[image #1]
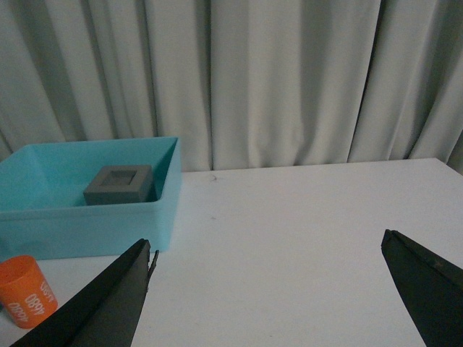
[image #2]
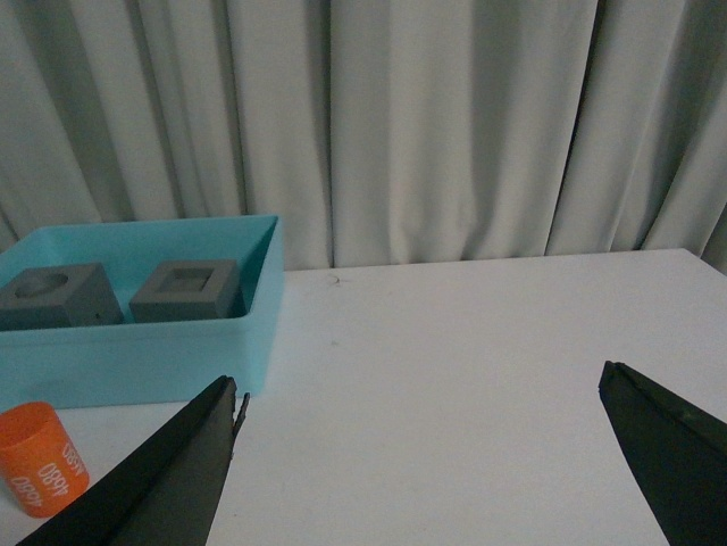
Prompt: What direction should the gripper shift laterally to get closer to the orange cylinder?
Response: Left.

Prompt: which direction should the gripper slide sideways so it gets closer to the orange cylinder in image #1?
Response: Left.

